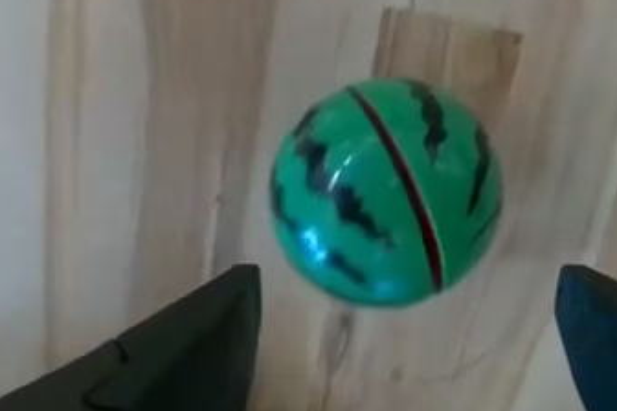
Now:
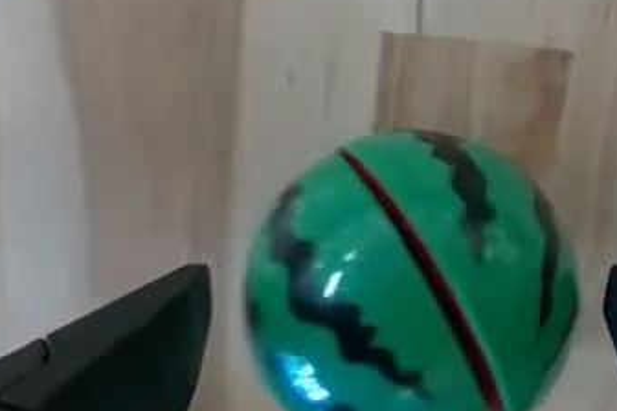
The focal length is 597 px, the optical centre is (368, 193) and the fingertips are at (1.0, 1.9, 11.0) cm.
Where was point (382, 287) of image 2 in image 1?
[370, 177]
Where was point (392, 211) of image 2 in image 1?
[381, 131]
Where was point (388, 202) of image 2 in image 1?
[379, 125]
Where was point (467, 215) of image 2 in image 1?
[428, 137]
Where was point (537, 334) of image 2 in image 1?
[470, 221]
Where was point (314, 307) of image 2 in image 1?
[325, 187]
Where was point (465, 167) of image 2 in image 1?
[430, 105]
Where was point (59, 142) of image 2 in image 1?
[133, 67]
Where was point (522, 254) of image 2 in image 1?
[465, 164]
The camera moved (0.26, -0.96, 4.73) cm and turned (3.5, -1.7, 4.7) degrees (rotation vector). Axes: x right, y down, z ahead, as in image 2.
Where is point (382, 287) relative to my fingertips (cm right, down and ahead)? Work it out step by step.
Same point in image 1: (370, 177)
Lens distortion: small
Without the rotation = (370, 177) rotated by (-3.5, 1.7, -4.7) degrees = (388, 213)
Parallax in y = 213 - 287 = -74 px
Pixels from centre = 213 - 193 = 20 px
Depth = (focal length * move down - pixels from centre * move ahead) / parallax = (597 * (-0.96) - 20 * 4.73) / (-74) = (-573.12 - 94.6) / (-74) = -667.72 / (-74) = 9.0 cm
Right of the camera = (x - centre x) * depth / focal length = (382 - 368) * 9.0 / 597 = 0.2 cm
Down from the camera = (y - centre y) * depth / focal length = (287 - 193) * 9.0 / 597 = 1.4 cm
Offset = (right, down, depth) - fingertips = (0.2, 1.4, 9.0) - (1.0, 1.9, 11.0) = (-0.8, -0.5, -2.0) cm
Between the fingers? maybe
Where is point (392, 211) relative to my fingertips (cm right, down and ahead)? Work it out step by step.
Same point in image 1: (381, 131)
Lens distortion: small
Without the rotation = (381, 131) rotated by (-3.5, 1.7, -4.7) degrees = (395, 166)
Parallax in y = 166 - 211 = -45 px
Pixels from centre = 166 - 193 = -27 px
Depth = (focal length * move down - pixels from centre * move ahead) / parallax = (597 * (-0.96) - (-27) * 4.73) / (-45) = (-573.12 - (-127.71)) / (-45) = -445.41 / (-45) = 9.9 cm
Right of the camera = (x - centre x) * depth / focal length = (392 - 368) * 9.9 / 597 = 0.4 cm
Down from the camera = (y - centre y) * depth / focal length = (211 - 193) * 9.9 / 597 = 0.3 cm
Offset = (right, down, depth) - fingertips = (0.4, 0.3, 9.9) - (1.0, 1.9, 11.0) = (-0.6, -1.6, -1.1) cm
Between the fingers? no
